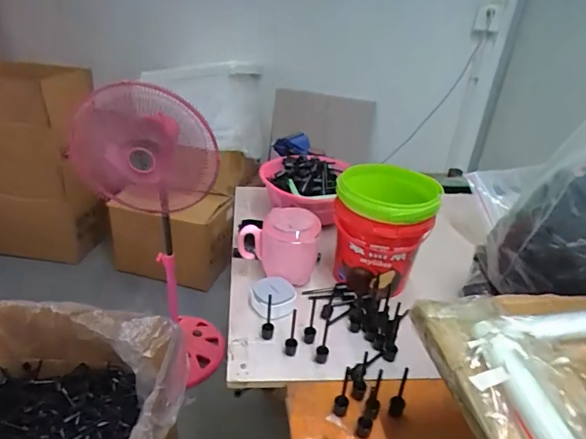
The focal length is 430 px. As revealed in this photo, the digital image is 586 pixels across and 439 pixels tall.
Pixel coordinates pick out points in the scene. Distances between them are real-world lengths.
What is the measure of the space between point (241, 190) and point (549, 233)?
22.84 inches

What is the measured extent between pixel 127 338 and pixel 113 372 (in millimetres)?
161

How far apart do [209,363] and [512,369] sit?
46.73 inches

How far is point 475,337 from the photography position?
0.339 metres

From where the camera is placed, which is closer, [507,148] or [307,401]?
[307,401]

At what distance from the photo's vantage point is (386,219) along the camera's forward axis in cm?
52.5

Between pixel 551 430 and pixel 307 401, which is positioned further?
pixel 307 401

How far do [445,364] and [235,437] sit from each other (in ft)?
3.219

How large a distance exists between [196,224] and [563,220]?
128.3cm

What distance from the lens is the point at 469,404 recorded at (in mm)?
303

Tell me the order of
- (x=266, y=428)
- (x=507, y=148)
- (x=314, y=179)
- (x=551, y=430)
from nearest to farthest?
(x=551, y=430), (x=314, y=179), (x=266, y=428), (x=507, y=148)

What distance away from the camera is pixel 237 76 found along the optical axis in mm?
1612

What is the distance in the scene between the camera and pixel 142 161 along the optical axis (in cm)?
98.4

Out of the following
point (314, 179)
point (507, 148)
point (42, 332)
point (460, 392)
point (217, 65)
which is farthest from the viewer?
point (507, 148)

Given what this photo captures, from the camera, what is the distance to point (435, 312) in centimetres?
37.5

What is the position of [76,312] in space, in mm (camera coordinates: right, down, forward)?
(-447, 193, 881)

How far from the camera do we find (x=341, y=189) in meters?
0.555

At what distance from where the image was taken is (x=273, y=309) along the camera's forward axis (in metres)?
0.539

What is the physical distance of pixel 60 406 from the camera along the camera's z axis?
2.842ft

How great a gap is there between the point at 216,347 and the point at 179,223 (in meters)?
0.467

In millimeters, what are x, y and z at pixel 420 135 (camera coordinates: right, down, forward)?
(465, -305, 1564)

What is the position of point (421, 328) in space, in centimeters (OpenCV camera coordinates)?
(11.1, 9.4, 37.0)

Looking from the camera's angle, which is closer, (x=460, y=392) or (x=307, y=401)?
(x=460, y=392)
